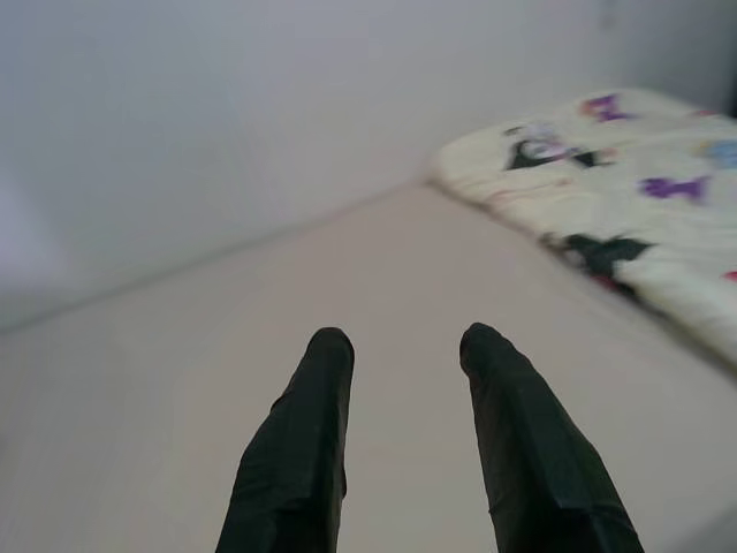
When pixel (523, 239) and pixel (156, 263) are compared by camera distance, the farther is pixel (156, 263).
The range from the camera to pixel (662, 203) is 79.8 cm.
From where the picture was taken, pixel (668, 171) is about 87.3 cm away.
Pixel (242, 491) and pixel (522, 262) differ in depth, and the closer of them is pixel (242, 491).
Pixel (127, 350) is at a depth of 82.7 cm.
